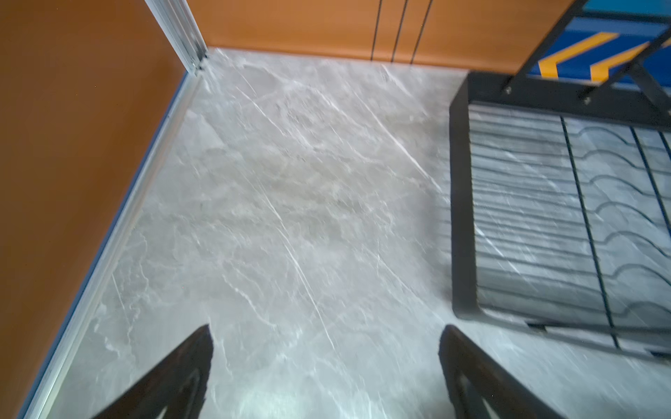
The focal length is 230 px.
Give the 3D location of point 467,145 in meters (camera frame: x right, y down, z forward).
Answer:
(0.158, -0.063, 0.264)

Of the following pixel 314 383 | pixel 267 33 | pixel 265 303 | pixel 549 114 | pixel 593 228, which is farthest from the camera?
pixel 267 33

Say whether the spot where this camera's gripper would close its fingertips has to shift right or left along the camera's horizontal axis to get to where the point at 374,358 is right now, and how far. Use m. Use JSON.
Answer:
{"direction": "right", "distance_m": 0.050}

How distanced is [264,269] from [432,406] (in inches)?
8.54

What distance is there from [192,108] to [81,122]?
5.36 inches

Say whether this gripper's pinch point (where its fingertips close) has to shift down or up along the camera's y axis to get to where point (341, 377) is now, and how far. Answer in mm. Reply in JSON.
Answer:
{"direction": "down", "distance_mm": 114}

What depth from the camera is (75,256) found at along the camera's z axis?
10.64 inches

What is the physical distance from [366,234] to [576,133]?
0.332 meters

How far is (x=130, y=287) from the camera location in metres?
0.276

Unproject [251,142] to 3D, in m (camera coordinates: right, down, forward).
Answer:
(-0.112, -0.087, 0.349)

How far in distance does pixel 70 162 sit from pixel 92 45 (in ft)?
0.468

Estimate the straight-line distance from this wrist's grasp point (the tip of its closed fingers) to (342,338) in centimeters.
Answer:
18.0

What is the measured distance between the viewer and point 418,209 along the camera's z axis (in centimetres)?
30.5

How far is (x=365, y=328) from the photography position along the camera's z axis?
256mm

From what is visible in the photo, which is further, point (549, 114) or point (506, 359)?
point (549, 114)

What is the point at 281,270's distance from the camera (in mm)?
280

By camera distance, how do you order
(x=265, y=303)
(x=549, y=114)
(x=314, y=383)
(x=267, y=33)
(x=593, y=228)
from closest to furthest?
(x=314, y=383)
(x=265, y=303)
(x=593, y=228)
(x=549, y=114)
(x=267, y=33)

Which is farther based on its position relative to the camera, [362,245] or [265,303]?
[362,245]

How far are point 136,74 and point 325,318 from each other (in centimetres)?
42.5

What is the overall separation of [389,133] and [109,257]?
401 millimetres

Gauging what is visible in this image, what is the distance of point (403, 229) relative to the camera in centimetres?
29.5

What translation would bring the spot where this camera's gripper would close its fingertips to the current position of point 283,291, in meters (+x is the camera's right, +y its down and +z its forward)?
(-0.050, 0.042, 0.177)

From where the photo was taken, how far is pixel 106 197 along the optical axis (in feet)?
1.010

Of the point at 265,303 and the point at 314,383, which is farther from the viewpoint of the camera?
the point at 265,303

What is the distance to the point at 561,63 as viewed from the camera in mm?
396

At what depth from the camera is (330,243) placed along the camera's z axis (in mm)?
291

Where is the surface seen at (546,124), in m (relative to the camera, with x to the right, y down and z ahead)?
(0.320, -0.110, 0.342)
